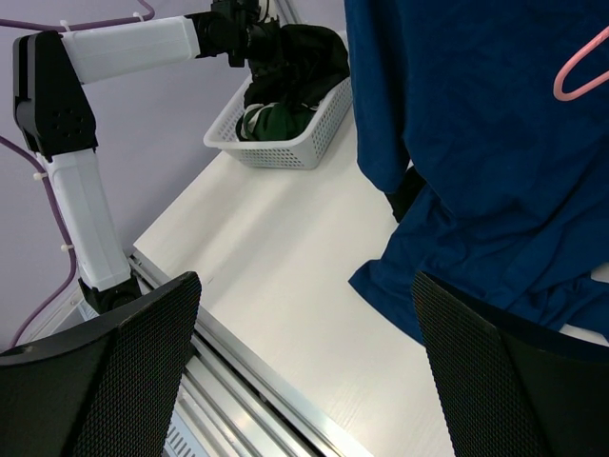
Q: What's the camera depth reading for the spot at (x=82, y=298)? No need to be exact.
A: 79cm.
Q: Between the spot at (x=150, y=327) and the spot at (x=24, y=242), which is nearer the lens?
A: The spot at (x=150, y=327).
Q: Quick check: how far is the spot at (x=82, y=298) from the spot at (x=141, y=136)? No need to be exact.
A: 37cm.
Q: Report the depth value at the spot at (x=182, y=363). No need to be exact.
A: 13cm.
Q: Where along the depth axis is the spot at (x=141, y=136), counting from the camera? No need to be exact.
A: 81cm.
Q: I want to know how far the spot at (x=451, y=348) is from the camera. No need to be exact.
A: 11cm.
